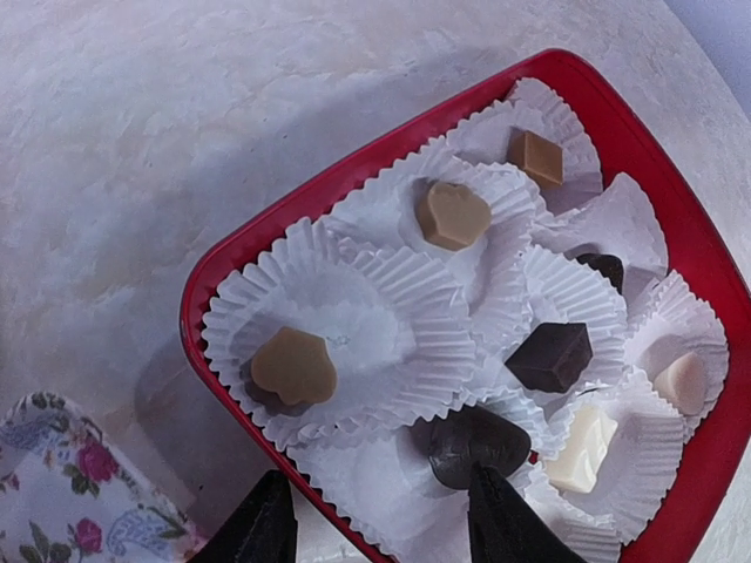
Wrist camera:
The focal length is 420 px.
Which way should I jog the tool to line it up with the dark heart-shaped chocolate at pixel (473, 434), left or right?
right
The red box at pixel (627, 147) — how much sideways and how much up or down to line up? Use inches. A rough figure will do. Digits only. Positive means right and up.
[5, 3]
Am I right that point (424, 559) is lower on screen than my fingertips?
yes
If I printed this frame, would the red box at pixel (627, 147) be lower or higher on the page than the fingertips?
higher
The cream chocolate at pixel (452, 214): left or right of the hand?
right
